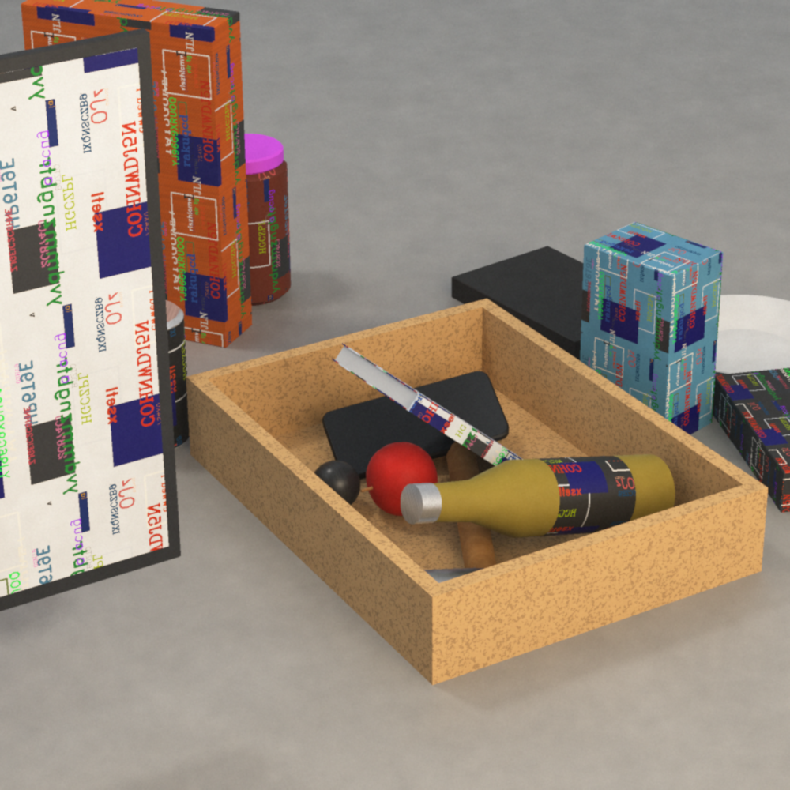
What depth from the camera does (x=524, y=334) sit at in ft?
6.408

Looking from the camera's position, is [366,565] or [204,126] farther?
[204,126]

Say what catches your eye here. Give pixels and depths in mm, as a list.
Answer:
- phone (396,424): 1893 mm
- bottle (547,495): 1700 mm

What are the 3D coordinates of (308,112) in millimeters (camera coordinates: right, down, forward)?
(-103, -336, 2663)

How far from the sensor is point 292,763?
5.027ft

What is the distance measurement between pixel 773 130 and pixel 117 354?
1335 millimetres

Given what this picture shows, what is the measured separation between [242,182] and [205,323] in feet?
0.450

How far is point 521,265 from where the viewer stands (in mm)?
2211

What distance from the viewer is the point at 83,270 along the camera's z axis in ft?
4.631

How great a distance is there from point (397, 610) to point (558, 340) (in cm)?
51.2

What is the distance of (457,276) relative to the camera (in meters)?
2.189

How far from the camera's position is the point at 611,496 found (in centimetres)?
173.4

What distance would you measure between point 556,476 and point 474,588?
0.499ft

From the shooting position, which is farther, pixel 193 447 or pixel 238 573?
pixel 193 447

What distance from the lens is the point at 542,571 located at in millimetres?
1625

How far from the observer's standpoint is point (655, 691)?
1.605 m

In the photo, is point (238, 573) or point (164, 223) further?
point (164, 223)

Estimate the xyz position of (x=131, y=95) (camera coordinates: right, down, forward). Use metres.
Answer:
(-0.162, -0.184, 1.380)
